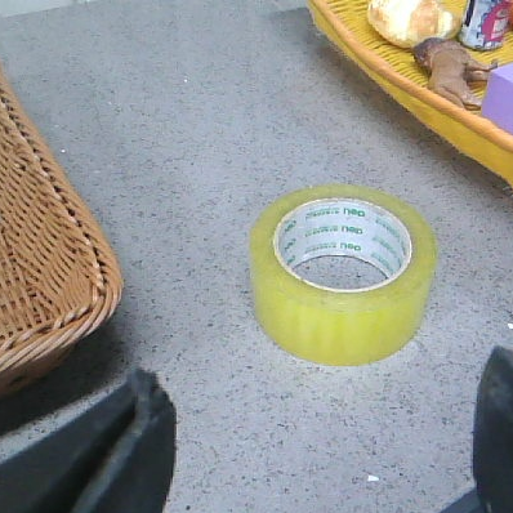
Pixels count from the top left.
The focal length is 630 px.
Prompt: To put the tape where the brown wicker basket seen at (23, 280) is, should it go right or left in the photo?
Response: left

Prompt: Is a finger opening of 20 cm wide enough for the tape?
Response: yes

